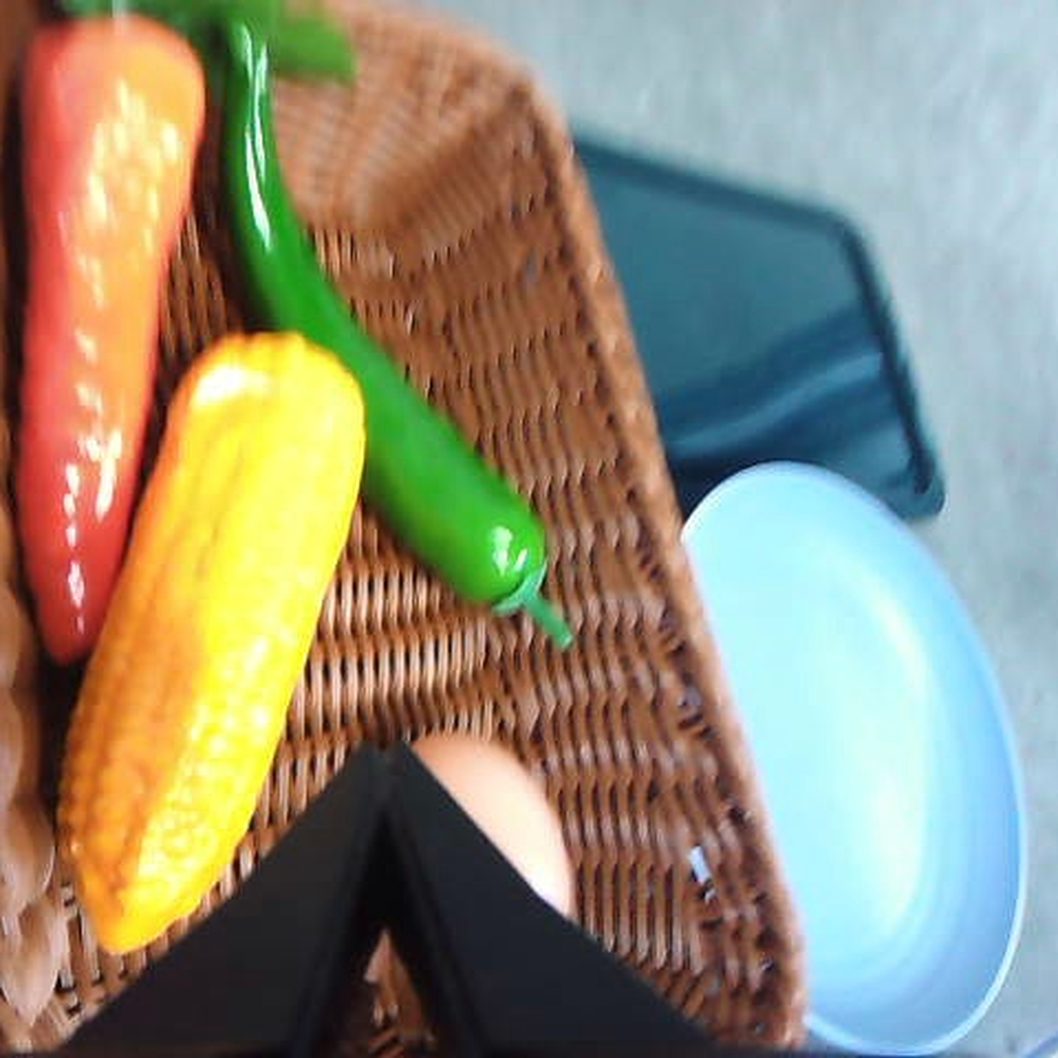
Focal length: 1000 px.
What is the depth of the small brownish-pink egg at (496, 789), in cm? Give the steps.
Actual size ≈ 4.5 cm
Edges: (450, 735), (574, 878)
Apparent size = √((574 − 450)² + (878 − 735)²) = 189 px
Distance = focal length × actual size / apparent size = 1000 × 4.5 / 189 = 23.8 cm
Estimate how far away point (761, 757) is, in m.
0.36
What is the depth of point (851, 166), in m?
0.54
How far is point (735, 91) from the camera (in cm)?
49.9
